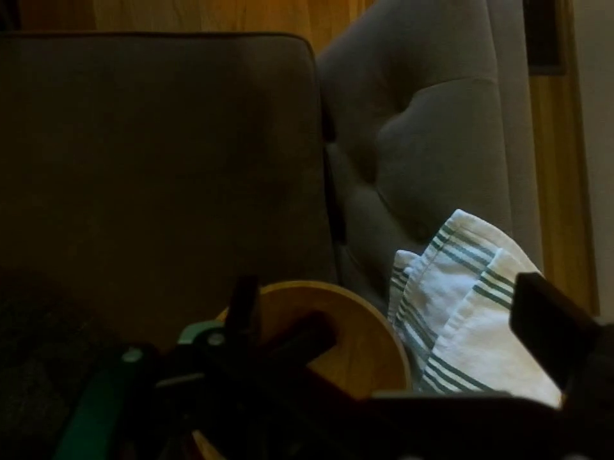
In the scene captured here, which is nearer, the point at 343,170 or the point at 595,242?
the point at 343,170

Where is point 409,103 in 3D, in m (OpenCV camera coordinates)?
(0.123, -0.152, 0.565)

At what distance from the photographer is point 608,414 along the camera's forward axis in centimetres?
8.2

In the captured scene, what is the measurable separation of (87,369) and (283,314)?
26.4 cm

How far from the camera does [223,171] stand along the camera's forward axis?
658 mm

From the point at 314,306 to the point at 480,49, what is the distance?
38.2cm

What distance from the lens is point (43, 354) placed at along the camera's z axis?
47.6cm

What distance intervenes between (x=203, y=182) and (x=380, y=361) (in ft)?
1.133

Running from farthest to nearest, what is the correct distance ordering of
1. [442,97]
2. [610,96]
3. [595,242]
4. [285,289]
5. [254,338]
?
[595,242] → [610,96] → [285,289] → [442,97] → [254,338]

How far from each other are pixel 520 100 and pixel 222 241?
0.420 meters

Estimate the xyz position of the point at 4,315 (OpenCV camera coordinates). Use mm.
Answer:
(-311, 88, 477)

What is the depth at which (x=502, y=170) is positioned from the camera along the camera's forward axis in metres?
0.529

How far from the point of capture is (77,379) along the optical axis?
0.484 metres

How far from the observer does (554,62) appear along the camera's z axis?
158.5 cm

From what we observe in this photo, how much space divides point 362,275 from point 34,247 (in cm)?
43.9

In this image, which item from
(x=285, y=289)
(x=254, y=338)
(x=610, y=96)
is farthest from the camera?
(x=610, y=96)

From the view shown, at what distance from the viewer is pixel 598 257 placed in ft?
5.380

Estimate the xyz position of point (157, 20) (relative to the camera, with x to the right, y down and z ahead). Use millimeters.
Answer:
(-357, -498, 1114)

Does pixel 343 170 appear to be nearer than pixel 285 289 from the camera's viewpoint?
No

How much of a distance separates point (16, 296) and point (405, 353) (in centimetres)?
46.1

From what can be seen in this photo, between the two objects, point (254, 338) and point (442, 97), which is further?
point (442, 97)

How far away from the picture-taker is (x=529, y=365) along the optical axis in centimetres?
53.1

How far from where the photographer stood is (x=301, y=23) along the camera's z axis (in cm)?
126.5
